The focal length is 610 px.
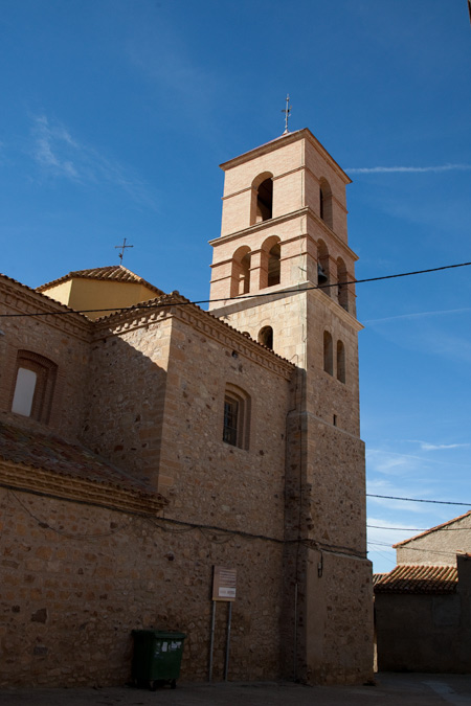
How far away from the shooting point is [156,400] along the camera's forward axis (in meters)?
12.2

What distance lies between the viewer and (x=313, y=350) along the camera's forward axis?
16656 millimetres

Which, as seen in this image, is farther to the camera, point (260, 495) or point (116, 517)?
point (260, 495)

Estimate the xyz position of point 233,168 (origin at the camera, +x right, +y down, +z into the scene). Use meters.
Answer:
(-0.06, -6.49, 21.47)

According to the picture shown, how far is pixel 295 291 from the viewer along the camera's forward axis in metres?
17.2

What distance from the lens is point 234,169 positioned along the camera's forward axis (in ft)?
70.2

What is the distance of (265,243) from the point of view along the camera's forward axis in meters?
19.1

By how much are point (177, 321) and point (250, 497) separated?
4.35 m

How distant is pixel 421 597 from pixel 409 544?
495cm

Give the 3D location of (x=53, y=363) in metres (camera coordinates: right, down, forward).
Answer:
(-3.92, 0.23, 13.15)

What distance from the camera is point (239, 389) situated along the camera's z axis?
47.7 feet

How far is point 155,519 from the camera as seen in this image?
11.2m

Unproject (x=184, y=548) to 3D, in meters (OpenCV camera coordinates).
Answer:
(-0.98, 3.76, 11.71)

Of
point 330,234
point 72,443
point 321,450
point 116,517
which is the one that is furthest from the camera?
point 330,234

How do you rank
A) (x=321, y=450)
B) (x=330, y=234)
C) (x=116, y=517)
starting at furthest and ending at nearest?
1. (x=330, y=234)
2. (x=321, y=450)
3. (x=116, y=517)

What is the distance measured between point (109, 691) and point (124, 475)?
3673mm

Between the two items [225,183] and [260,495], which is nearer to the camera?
[260,495]

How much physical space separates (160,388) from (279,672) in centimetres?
693

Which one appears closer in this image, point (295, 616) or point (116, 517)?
point (116, 517)

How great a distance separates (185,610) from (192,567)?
0.77 metres

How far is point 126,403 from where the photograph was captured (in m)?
12.8

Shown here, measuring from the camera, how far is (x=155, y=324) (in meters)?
13.0

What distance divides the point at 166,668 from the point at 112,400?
538 centimetres
